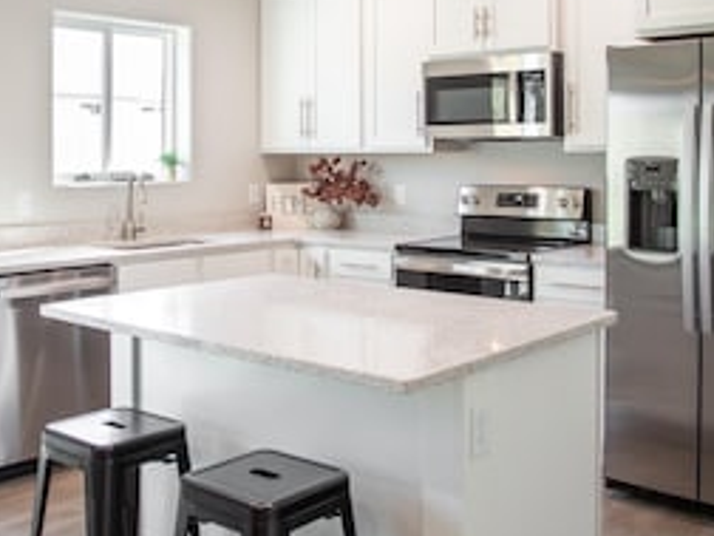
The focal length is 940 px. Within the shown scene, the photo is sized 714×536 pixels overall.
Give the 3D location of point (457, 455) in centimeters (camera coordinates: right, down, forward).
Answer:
(22, 40, 209)

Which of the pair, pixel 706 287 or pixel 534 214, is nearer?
pixel 706 287

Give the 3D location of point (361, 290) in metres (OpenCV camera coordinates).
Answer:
(0.01, 0.07, 3.04)

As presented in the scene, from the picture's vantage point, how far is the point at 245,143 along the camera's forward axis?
5572mm

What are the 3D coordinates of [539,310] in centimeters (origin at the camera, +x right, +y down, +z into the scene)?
(51, 11, 267)

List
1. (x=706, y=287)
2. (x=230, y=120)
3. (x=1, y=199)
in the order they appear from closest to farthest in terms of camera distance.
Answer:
(x=706, y=287) → (x=1, y=199) → (x=230, y=120)

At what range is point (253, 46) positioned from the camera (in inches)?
219

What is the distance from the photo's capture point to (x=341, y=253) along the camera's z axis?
4843 millimetres

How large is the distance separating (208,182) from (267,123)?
1.77ft

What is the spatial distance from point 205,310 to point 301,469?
2.15ft

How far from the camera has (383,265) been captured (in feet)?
15.3

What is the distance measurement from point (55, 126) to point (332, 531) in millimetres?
3032

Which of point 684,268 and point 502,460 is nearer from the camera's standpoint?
point 502,460

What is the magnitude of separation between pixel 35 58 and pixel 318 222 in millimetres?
1841

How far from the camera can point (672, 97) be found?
3462 mm

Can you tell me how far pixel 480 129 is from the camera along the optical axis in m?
4.53

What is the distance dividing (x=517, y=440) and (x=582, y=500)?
0.42m

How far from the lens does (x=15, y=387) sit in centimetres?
388

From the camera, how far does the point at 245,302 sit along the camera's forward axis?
281 cm

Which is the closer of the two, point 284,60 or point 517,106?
point 517,106

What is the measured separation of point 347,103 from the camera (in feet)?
17.0

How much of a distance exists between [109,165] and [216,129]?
27.9 inches

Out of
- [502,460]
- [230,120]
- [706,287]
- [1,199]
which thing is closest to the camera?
[502,460]
